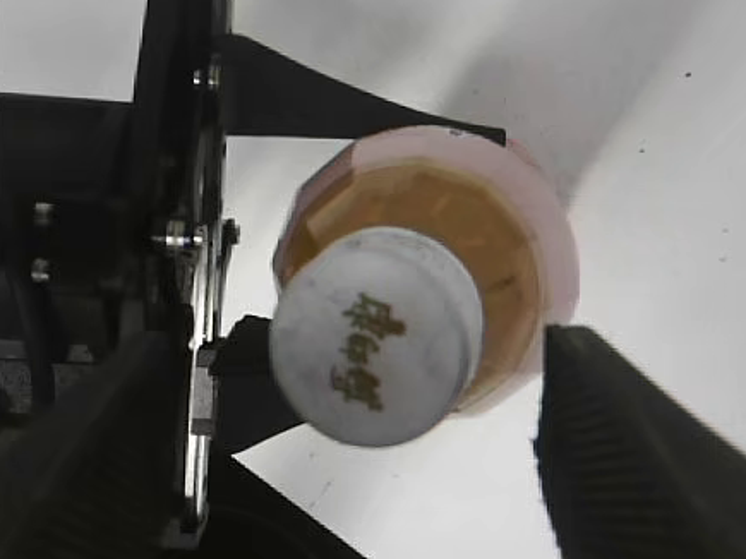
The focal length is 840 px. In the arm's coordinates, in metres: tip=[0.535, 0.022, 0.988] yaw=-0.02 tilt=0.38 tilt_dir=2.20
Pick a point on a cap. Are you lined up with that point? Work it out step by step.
Cap: at (378, 335)
Where the gripper would land: (360, 389)
Error right in the picture ≈ 0.003 m
Error up in the picture ≈ 0.008 m
Picture right, in the arm's axes = (cos(yaw), sin(yaw)) = (cos(-0.02), sin(-0.02)) = (1.000, -0.020)
Picture up, in the arm's axes = (-sin(yaw), cos(yaw)) = (0.020, 1.000)
Move = error right × picture right + error up × picture up = 0.003 × (1.000, -0.020) + 0.008 × (0.020, 1.000) = (0.003, 0.008) m
New position = tip + move = (0.535, 0.022) + (0.003, 0.008) = (0.538, 0.030) m
Length of the move = √(0.003² + 0.008²) = 0.009 m
Lined up (within 0.02 m)? 0.009 < 0.02, so yes
